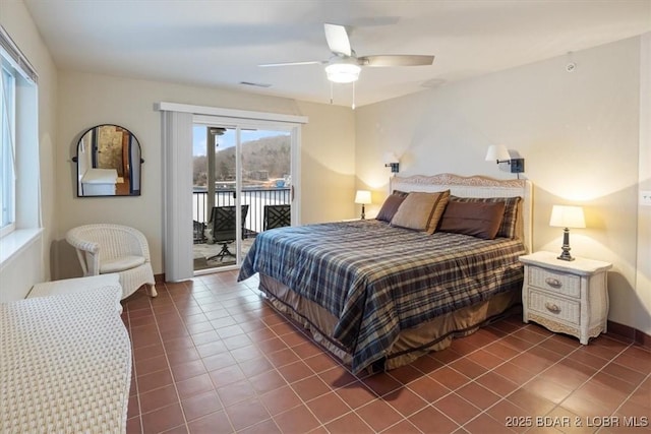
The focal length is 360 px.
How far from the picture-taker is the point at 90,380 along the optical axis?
104 centimetres

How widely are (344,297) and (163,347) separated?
147cm

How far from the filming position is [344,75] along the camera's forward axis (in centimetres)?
266

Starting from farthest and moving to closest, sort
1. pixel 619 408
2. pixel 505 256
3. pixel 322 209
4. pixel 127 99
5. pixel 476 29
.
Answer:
pixel 322 209
pixel 127 99
pixel 505 256
pixel 476 29
pixel 619 408

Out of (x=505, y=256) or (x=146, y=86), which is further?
(x=146, y=86)

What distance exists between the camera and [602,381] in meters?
2.31

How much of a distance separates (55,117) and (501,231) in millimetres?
4620

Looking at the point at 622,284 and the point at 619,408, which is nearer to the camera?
the point at 619,408

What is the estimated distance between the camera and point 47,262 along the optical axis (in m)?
3.39

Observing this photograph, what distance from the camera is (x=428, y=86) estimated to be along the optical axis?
442cm

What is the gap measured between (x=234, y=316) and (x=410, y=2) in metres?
2.89

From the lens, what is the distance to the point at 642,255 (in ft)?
9.30

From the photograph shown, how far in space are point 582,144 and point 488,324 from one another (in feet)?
5.87

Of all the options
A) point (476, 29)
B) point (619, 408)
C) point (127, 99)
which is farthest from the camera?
point (127, 99)

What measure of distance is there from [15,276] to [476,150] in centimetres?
418

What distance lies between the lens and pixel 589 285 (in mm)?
2795

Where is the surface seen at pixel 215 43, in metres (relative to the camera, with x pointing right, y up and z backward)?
(-0.92, 1.45, -3.00)

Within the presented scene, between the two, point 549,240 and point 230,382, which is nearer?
point 230,382

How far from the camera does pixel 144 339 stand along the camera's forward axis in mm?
2885

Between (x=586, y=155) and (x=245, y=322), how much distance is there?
3.35 m

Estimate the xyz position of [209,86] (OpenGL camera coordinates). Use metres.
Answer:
(-1.45, 1.63, -4.50)

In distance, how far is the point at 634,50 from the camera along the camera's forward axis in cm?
283

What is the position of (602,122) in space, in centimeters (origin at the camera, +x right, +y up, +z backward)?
(233, 80, -304)
